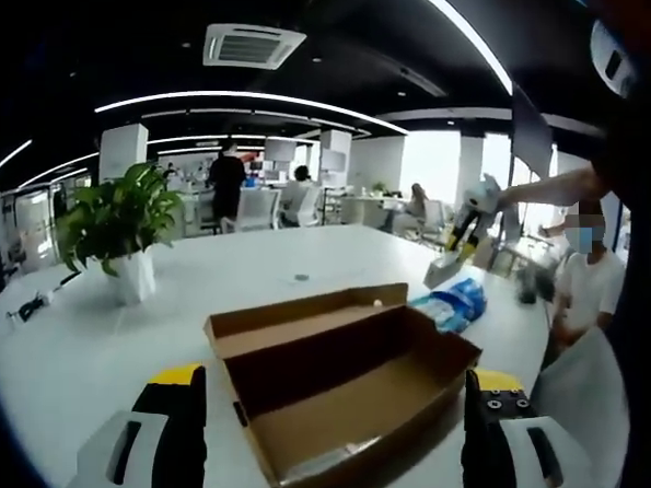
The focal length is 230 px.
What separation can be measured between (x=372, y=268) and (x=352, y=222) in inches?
147.46

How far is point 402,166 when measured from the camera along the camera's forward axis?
5.091 metres

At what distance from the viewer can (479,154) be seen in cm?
352.0

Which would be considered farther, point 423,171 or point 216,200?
point 423,171

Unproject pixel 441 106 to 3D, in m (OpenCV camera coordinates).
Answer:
(1.937, -2.425, 3.123)

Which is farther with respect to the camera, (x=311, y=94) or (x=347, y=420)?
(x=311, y=94)

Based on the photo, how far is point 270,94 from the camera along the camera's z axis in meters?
3.403

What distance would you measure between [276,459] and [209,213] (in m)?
3.069

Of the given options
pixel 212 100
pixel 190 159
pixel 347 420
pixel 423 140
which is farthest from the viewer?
pixel 190 159

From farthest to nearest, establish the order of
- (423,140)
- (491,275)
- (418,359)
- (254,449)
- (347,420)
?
(423,140) → (491,275) → (418,359) → (347,420) → (254,449)

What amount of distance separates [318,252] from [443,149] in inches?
182.06

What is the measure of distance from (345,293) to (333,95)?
4.555m

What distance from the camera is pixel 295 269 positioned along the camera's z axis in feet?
2.282

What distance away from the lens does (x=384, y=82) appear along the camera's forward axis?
10.150ft

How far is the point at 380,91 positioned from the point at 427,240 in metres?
2.815

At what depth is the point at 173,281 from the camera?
548 mm

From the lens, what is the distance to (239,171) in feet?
8.396

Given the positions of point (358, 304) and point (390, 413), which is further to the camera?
point (358, 304)

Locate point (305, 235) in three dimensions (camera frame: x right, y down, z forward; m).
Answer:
(-0.092, -0.038, 1.090)

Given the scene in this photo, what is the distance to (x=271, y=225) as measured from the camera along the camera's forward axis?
7.842 ft

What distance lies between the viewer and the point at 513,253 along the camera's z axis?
79.5 cm

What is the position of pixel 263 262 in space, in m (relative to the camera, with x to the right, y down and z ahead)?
(-0.204, 0.057, 0.737)

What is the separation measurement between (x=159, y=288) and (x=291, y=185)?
2.567 m
